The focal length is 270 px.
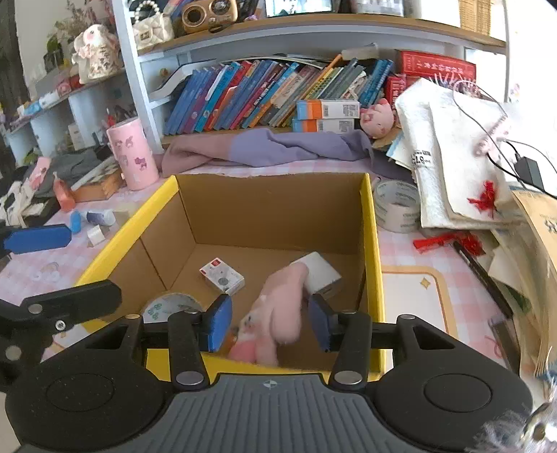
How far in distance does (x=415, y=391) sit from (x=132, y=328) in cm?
8.3

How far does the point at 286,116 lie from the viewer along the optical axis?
0.654 m

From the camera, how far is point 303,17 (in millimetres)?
438

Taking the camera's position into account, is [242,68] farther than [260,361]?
Yes

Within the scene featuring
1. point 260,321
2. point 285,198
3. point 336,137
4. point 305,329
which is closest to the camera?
point 260,321

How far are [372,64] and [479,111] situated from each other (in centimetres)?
29.2

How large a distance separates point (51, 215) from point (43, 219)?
0.028 m

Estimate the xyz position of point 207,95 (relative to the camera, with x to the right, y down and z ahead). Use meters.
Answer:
(-0.191, -0.360, 0.659)

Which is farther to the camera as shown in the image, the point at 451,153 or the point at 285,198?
the point at 451,153

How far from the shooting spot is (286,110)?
64.6 cm

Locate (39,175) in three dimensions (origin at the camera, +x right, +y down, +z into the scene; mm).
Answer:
(-861, -195, 675)

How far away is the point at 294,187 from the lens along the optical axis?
0.298m

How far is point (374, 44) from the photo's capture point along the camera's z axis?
0.552 metres

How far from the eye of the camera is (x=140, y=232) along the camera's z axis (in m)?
0.262

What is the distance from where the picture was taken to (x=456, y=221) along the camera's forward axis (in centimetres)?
30.6

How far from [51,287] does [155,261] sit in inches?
10.28

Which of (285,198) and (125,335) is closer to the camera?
(125,335)

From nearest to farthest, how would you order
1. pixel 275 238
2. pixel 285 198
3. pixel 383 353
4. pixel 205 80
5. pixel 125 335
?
pixel 125 335 → pixel 383 353 → pixel 285 198 → pixel 275 238 → pixel 205 80

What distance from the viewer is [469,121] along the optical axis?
367 millimetres

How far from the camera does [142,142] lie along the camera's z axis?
532mm

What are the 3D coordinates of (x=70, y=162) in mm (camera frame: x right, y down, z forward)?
(-673, -217, 670)

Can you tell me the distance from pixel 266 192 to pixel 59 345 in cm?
35.0

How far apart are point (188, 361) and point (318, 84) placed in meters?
0.659
